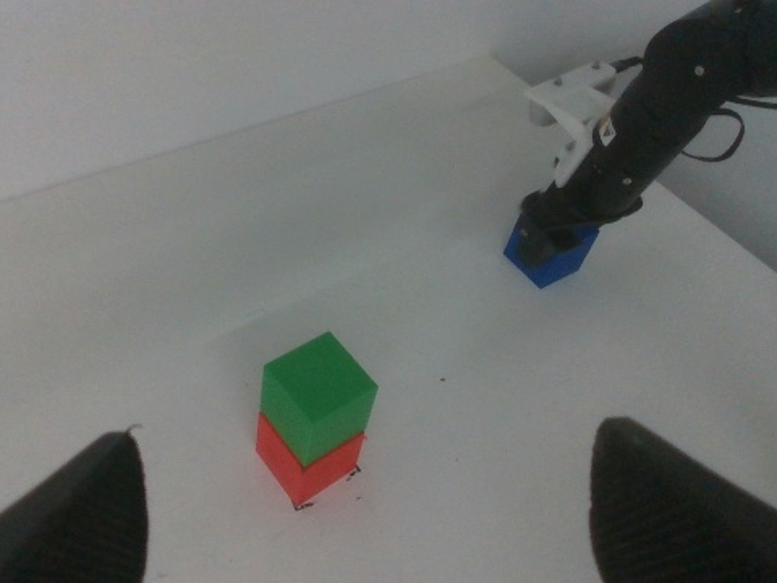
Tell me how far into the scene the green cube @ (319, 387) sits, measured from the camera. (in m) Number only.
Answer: 0.431
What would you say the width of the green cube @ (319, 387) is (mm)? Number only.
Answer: 65
